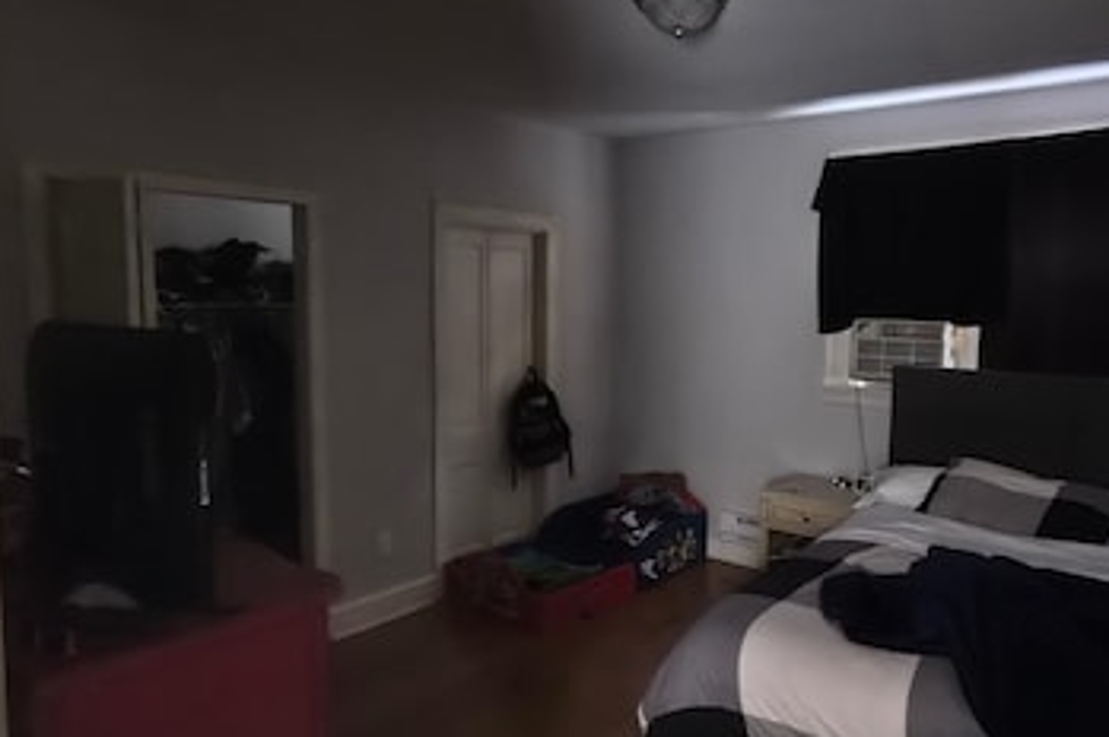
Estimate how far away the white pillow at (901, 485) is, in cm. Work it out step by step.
Edge pixels: (856, 505), (947, 469)
Real size ≈ 40.5 cm
Size in pixels = √((947 - 856)² + (505 - 469)²) = 98 px
Focal length ≈ 850 px
Depth = focal length · real size / size in pixels = 850 · 40.5 / 98 = 351.3 cm
